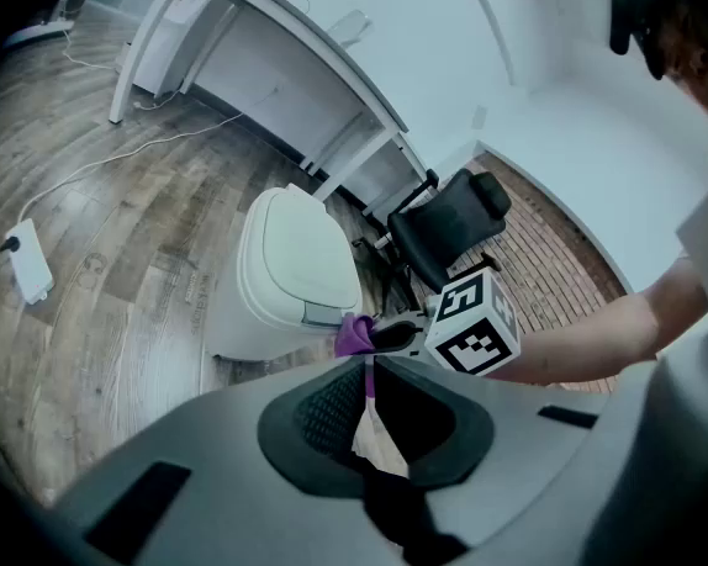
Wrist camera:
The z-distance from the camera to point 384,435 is 67 cm.
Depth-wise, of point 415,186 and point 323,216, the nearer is point 323,216.
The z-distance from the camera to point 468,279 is 18 cm.
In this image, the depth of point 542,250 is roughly 90 cm.
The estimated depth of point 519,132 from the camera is 95 cm.
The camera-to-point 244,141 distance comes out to 96 cm.
